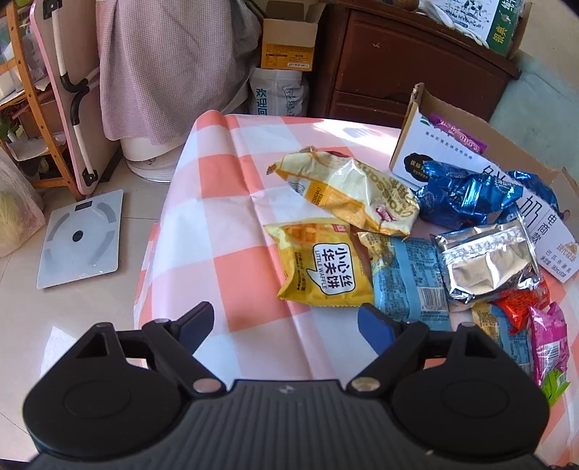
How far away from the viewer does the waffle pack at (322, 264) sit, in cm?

17.1

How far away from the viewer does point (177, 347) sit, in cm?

7.6

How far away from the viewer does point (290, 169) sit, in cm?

18.4

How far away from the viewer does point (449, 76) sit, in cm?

42.8

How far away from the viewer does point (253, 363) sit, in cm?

14.9

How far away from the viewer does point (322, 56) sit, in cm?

51.2

